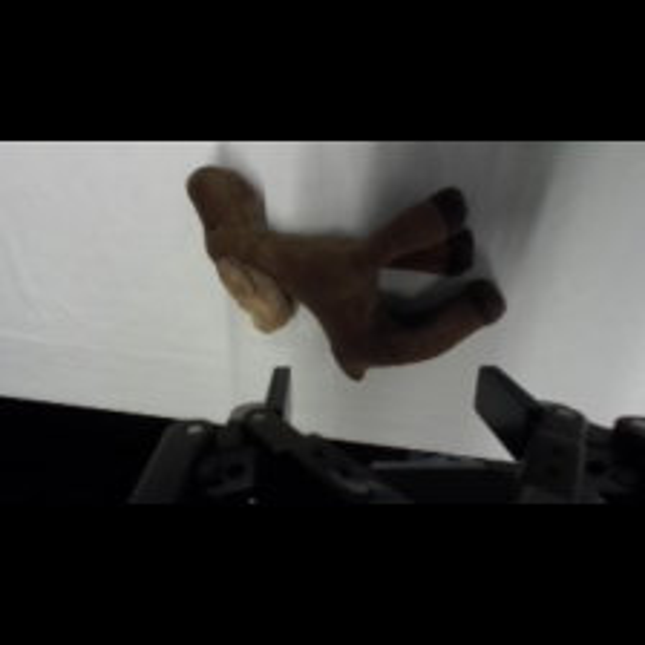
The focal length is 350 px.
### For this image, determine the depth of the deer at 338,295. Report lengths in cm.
23.2

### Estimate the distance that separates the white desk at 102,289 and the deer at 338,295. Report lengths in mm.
232

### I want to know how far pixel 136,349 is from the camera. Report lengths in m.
0.346

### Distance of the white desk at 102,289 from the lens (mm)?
321

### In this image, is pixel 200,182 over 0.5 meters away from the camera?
nope

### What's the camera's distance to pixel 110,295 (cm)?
32.2

